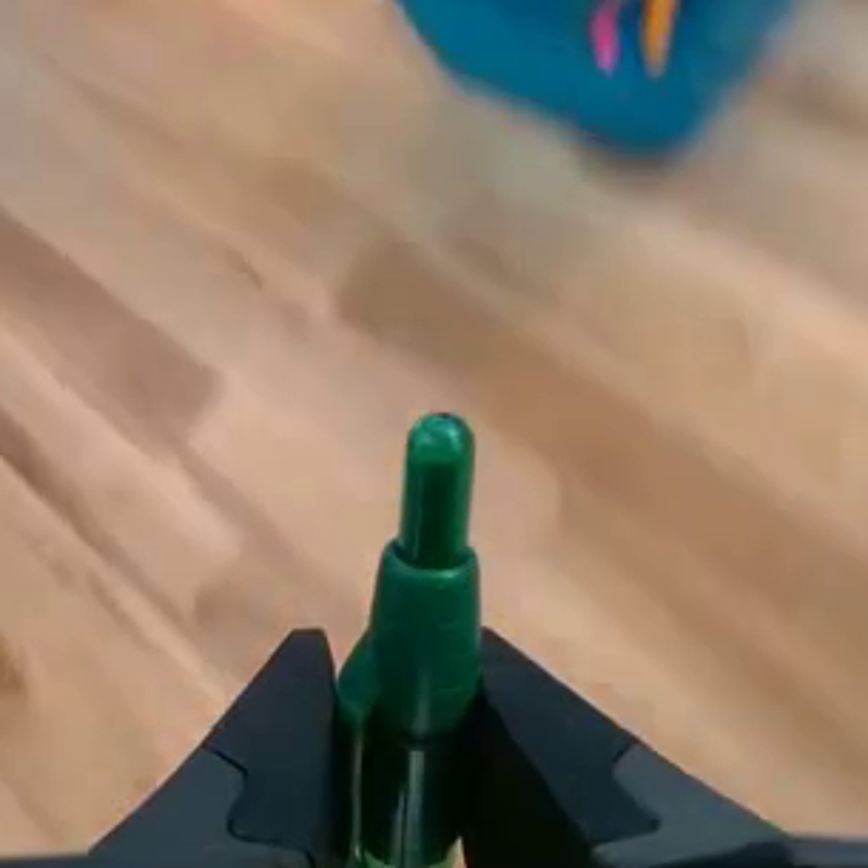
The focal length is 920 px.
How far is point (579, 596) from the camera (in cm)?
29.4
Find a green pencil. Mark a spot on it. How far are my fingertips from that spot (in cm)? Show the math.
Where the fingertips would meet: at (398, 670), depth: about 10.9 cm
Green pencil: at (428, 570), depth: about 8.2 cm
Forward = object depth - fingertip depth = 8.2 - 10.9 = -2.7 cm
Right of the fingertips: about 0.0 cm
Down from the fingertips: about -1.3 cm
Distance = sqrt(forward^2 + right^2 + down^2) = sqrt((-2.7)^2 + 0.0^2 + (-1.3)^2) = 3.0 cm
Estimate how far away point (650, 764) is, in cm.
7.3
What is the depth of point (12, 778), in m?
0.363
